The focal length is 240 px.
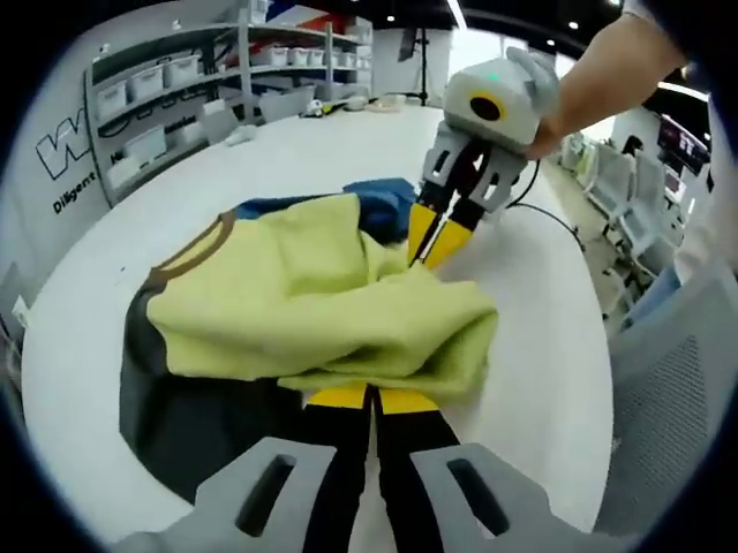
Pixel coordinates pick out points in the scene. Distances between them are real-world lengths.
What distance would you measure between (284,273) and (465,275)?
0.163 meters

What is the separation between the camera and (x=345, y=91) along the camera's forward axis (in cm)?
299.1

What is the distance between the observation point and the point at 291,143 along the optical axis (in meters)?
0.580

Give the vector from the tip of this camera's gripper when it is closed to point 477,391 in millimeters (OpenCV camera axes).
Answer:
(71, 25, 14)

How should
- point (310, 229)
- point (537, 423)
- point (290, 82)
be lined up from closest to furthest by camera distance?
point (537, 423)
point (310, 229)
point (290, 82)

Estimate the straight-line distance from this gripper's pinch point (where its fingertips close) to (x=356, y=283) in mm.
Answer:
78

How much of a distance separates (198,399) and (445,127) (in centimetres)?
29.1

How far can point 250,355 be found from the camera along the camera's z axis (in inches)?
5.24

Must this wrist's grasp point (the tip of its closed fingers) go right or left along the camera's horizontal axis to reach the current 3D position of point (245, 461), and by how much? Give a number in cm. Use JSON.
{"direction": "left", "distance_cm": 3.3}

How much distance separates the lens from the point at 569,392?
126 mm

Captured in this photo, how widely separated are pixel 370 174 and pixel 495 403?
14.39 inches

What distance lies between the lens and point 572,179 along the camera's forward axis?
3.137m

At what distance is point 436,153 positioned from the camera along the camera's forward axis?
18.8cm

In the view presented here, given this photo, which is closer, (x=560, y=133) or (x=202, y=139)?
(x=560, y=133)

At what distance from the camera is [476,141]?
0.176 metres

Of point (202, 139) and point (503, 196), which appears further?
point (202, 139)

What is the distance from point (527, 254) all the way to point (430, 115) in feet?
3.829

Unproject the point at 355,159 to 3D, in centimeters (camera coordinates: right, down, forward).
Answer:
(-3.5, -22.9, 44.3)

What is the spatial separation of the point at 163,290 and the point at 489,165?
340 mm

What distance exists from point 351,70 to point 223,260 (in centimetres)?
486.4

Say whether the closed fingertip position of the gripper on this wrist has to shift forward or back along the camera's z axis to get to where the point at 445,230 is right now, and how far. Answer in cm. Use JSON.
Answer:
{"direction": "forward", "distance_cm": 5.8}

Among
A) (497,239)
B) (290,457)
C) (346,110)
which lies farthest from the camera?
(346,110)

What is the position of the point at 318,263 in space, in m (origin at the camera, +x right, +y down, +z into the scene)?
(-0.045, -0.011, 0.198)

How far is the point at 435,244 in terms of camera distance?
18.5 cm

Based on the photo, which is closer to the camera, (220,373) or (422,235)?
(220,373)

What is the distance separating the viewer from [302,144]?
56.1 cm

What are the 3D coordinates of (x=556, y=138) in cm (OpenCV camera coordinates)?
(17.6, -13.2, 15.8)
